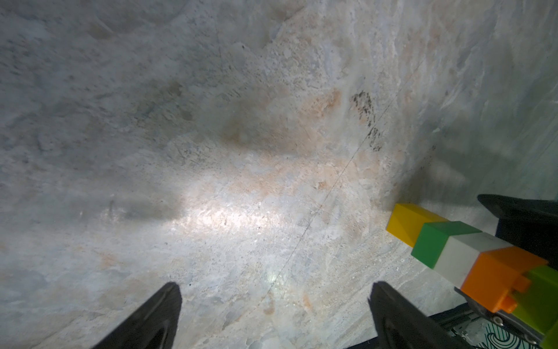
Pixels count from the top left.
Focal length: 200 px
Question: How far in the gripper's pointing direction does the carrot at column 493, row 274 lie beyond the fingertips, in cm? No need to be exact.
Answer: 3 cm

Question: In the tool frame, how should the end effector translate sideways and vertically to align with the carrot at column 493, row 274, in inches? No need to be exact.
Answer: 6 in to the right, then 1 in down

